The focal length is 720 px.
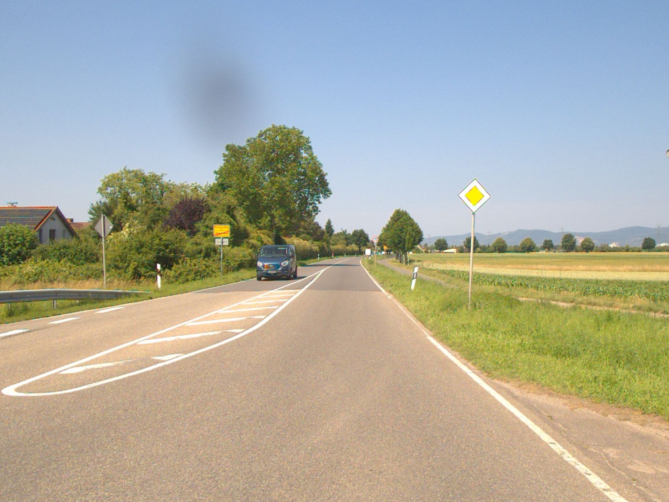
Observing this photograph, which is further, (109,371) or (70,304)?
(70,304)

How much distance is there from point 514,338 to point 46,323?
1128cm

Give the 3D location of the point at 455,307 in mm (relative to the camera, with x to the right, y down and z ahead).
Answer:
(2837, 1249, 16846)

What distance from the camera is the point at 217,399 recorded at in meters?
7.46

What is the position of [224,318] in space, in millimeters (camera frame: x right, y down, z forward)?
(-2578, 1496, 17088)

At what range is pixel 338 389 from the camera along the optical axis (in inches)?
313

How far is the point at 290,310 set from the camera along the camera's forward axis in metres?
18.9

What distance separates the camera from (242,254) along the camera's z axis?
53104mm

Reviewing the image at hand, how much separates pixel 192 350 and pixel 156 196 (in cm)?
5349

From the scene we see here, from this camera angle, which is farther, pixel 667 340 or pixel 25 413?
pixel 667 340

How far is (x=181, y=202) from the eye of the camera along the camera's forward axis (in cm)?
5508

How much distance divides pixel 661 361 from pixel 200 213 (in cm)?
4825

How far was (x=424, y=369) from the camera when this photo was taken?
955 centimetres

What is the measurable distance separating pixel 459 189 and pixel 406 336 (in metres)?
5.13

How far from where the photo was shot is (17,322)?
18242 millimetres

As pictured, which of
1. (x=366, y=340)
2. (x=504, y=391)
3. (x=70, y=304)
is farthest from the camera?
(x=70, y=304)

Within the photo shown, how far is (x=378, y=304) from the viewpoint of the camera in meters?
21.5

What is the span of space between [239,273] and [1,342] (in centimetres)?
3168

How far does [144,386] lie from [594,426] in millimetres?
4873

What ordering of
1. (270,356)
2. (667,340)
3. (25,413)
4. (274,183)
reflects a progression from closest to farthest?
1. (25,413)
2. (270,356)
3. (667,340)
4. (274,183)

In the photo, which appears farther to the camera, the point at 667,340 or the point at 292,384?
the point at 667,340

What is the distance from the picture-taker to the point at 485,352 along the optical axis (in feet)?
35.4

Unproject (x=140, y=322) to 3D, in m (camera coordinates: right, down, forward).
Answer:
(-4.39, 1.55, 16.52)
